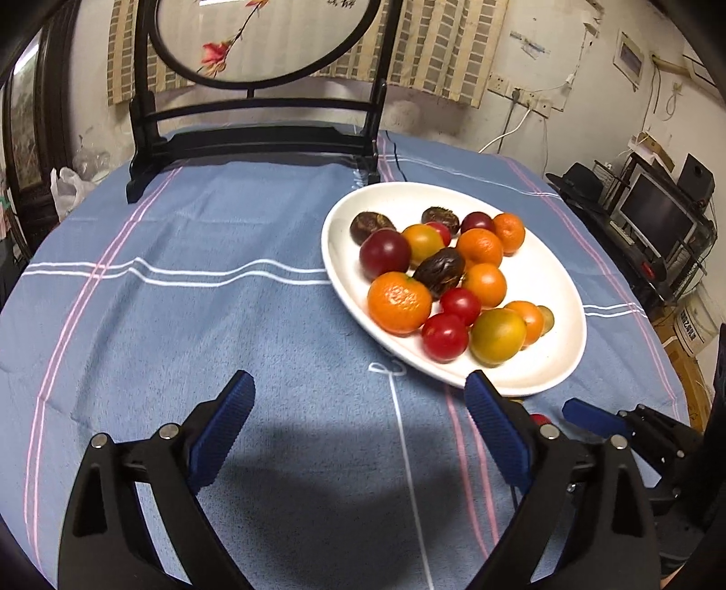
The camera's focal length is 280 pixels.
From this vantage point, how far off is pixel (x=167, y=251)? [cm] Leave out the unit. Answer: 21.5
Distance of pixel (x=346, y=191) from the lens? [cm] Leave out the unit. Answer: 33.1
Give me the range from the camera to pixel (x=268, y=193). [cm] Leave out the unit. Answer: 30.4
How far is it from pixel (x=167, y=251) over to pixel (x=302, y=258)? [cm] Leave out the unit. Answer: 13.4
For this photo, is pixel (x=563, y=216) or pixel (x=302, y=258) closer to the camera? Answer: pixel (x=302, y=258)
